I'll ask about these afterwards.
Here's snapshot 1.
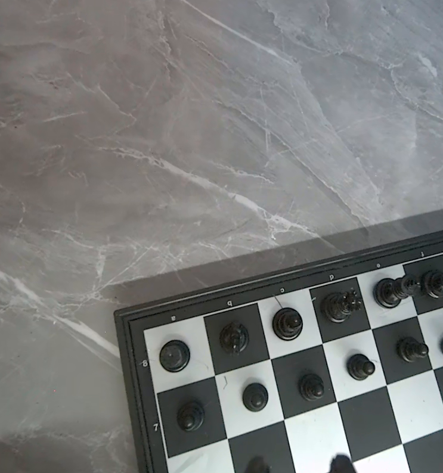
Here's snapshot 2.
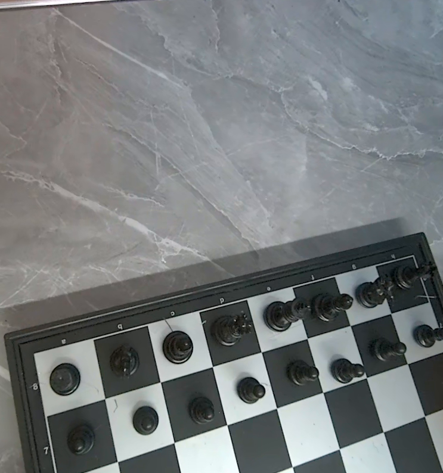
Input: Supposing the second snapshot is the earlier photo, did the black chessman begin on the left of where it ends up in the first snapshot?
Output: yes
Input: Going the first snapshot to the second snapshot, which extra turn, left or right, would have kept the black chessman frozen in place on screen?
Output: left
